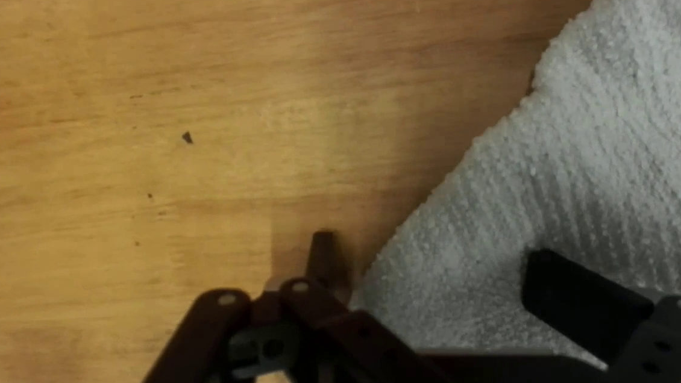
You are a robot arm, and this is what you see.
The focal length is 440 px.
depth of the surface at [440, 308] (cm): 14.5
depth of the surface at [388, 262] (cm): 14.9
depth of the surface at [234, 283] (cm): 16.8
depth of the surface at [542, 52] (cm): 13.9
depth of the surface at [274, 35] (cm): 15.4
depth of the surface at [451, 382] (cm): 7.6
